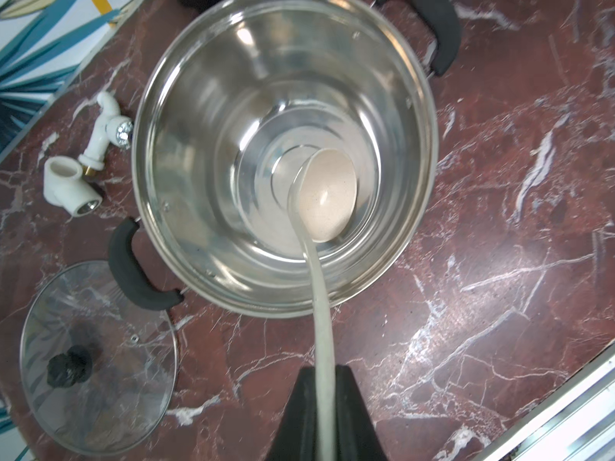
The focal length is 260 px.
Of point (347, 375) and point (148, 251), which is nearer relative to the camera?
point (347, 375)

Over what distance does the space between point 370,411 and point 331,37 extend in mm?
381

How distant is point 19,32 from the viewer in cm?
35.9

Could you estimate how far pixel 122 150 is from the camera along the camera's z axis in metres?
0.382

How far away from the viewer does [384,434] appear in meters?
0.303

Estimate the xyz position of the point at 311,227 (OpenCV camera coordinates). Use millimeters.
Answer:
(5, -3, 257)

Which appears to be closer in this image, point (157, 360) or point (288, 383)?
point (288, 383)

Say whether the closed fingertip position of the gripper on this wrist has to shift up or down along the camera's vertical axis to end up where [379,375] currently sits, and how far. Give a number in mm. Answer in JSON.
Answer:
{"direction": "down", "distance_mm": 113}

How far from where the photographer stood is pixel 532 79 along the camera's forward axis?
282mm

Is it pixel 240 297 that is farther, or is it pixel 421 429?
pixel 421 429

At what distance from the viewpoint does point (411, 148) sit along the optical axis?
222 millimetres

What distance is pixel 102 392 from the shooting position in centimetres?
37.5

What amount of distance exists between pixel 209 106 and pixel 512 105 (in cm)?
34.0

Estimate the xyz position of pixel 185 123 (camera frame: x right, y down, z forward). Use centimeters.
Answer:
(-11.9, -9.9, 26.3)

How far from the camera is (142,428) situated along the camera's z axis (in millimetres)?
361

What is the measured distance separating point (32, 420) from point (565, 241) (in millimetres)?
737

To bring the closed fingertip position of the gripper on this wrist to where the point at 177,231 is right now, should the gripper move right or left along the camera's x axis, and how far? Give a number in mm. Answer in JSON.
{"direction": "left", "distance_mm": 126}

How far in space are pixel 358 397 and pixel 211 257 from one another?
0.212 meters

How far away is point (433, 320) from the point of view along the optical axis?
296 mm

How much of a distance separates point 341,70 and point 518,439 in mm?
422

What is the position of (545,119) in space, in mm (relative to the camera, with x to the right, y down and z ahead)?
(274, -120, 279)

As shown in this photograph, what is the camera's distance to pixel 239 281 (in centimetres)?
25.0

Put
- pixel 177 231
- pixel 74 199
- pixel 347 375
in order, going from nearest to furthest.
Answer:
pixel 347 375 < pixel 177 231 < pixel 74 199

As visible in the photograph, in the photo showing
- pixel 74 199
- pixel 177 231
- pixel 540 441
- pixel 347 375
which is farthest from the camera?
pixel 74 199

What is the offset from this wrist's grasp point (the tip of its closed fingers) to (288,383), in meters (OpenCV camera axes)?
(-0.030, 0.129, 0.232)

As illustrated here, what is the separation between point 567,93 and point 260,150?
1.199 ft

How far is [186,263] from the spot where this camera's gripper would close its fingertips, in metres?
0.180
